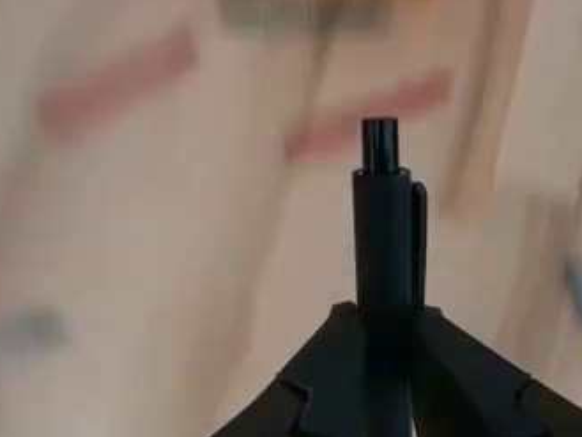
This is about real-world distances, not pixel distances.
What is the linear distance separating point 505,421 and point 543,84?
251mm

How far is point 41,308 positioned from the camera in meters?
0.28

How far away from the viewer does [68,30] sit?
30.7cm

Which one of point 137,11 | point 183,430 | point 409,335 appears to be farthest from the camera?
point 137,11

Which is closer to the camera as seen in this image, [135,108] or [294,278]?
[294,278]

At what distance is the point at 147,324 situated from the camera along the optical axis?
272mm

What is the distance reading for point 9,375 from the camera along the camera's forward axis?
27.4 cm

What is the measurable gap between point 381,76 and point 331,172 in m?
0.06

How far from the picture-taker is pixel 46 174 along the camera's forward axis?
0.29m

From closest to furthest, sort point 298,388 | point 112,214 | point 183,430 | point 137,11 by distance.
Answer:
point 298,388 → point 183,430 → point 112,214 → point 137,11

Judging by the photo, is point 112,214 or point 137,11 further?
point 137,11

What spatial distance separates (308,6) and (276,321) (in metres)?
0.16

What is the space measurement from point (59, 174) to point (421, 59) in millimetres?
188

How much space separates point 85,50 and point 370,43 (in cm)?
14.6

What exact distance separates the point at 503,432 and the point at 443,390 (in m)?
0.02

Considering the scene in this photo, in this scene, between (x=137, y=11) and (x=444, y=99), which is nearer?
(x=444, y=99)

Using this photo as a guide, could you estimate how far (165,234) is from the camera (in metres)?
0.28

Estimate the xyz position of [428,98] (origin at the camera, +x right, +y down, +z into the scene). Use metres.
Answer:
(0.068, -0.059, 0.278)

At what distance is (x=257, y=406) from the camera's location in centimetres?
6.7

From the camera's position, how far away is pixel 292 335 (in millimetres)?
263

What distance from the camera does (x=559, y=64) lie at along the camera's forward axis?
27.5cm

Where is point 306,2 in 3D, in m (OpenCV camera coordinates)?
(0.009, -0.110, 0.295)

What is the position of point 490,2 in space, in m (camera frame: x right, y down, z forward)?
(0.102, -0.110, 0.285)
